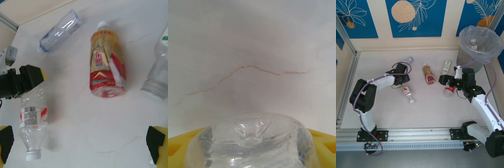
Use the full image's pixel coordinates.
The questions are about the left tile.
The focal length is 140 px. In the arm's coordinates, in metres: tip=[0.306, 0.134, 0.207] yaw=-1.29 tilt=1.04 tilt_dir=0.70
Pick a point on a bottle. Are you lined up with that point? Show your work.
Bottle: pixel (33, 117)
Spot straight below the gripper: (142, 142)
Error right in the picture ~ -0.218 m
Error up in the picture ~ 0.057 m
Picture right, in the arm's axes = (cos(yaw), sin(yaw)) = (cos(-1.29), sin(-1.29)) = (0.277, -0.961)
Picture up, in the arm's axes = (-sin(yaw), cos(yaw)) = (0.961, 0.277)
Move = error right * picture right + error up * picture up = -0.218 * (0.277, -0.961) + 0.057 * (0.961, 0.277) = (-0.006, 0.225) m
Target = tip + move = (0.306, 0.134) + (-0.006, 0.225) = (0.300, 0.359) m
Distance to move = sqrt((-0.006)**2 + 0.225**2) = 0.225 m
Lined up (within 0.02 m)? 0.225 >= 0.02, so no
